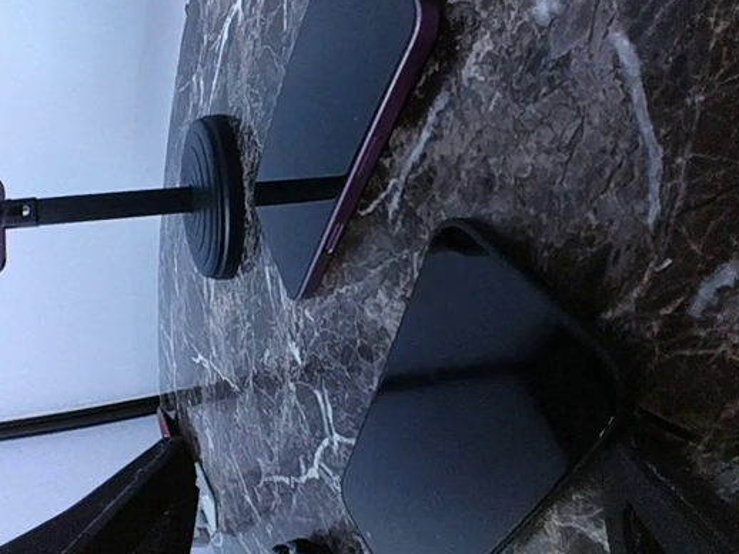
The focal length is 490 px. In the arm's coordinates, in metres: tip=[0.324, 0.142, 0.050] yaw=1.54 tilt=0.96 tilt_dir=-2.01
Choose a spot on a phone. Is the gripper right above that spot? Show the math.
Phone: pixel (368, 30)
Going straight down, the gripper lands at: (507, 421)
Offset right in the picture ≈ -0.056 m
Offset up in the picture ≈ 0.106 m
Picture right, in the arm's axes = (cos(yaw), sin(yaw)) = (cos(1.54), sin(1.54)) = (0.031, 1.000)
Picture up, in the arm's axes = (-sin(yaw), cos(yaw)) = (-1.000, 0.031)
Move = offset right · picture right + offset up · picture up = -0.056 · (0.031, 1.000) + 0.106 · (-1.000, 0.031) = (-0.108, -0.053) m
New position = tip + move = (0.324, 0.142) + (-0.108, -0.053) = (0.216, 0.089) m
Distance to move = √((-0.108)² + (-0.053)²) = 0.120 m
Lined up (within 0.02 m)? 0.120 ≥ 0.02, so no
